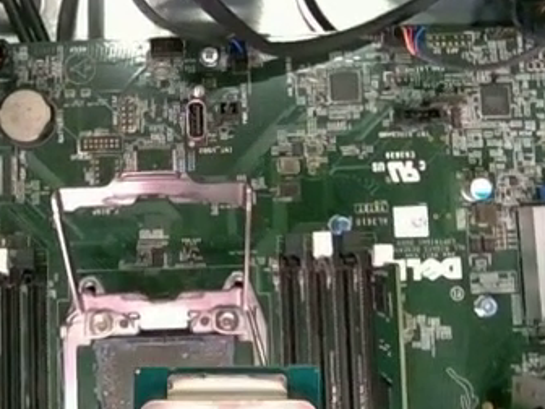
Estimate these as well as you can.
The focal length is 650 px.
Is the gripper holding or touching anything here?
No gripper fingers can be seen, so it isn't clear whether it is holding anything.

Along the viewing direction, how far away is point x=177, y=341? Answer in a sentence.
The estimated depth of point x=177, y=341 from the camera is 23.5 centimeters.

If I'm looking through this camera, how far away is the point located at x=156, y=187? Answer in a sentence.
From the lens, the point located at x=156, y=187 is about 23.8 centimeters away.

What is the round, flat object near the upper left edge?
A coin cell battery

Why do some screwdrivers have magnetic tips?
A magnetic tip holds steel screws in place so they don't fall off while being positioned.

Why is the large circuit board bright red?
It isn't red; it's green.

